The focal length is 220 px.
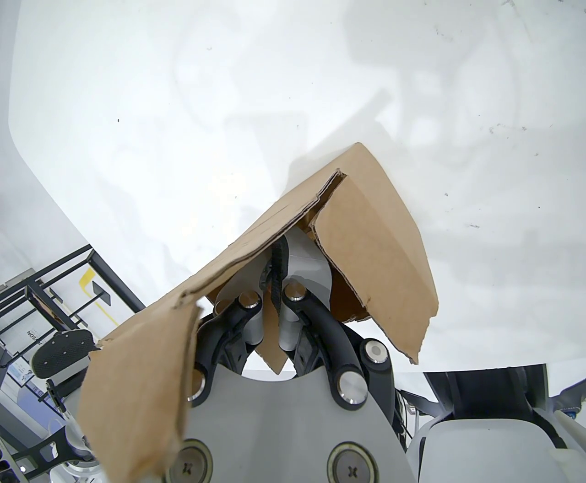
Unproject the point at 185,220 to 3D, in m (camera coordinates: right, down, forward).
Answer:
(-0.107, -0.024, 0.269)

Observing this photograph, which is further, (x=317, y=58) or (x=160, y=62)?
(x=160, y=62)

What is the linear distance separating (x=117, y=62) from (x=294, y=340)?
276 millimetres

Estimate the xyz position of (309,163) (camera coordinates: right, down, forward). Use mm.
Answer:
(28, -61, 173)

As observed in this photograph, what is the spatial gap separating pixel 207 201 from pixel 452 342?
28.6cm

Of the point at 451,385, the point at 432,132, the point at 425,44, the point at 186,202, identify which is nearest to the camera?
the point at 425,44

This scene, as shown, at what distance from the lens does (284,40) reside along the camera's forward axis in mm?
136

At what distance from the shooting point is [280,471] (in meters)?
0.051

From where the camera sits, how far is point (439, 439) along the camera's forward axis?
26.0cm

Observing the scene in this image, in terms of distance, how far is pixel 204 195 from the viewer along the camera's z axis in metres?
0.237

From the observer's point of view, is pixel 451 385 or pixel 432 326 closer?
pixel 432 326

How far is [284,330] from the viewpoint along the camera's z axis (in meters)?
0.093

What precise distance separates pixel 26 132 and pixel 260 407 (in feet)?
1.628

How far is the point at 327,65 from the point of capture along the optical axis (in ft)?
0.439

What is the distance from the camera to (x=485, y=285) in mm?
160

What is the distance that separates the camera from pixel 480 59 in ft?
0.331

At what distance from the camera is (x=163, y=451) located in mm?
50

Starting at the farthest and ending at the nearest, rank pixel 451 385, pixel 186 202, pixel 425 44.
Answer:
1. pixel 451 385
2. pixel 186 202
3. pixel 425 44

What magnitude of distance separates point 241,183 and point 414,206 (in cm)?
14.8

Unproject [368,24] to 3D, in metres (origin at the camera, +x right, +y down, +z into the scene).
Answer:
(0.056, -0.124, 0.115)

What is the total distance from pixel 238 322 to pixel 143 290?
1.343 feet

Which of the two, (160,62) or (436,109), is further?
(160,62)

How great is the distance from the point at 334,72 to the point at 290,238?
0.116m
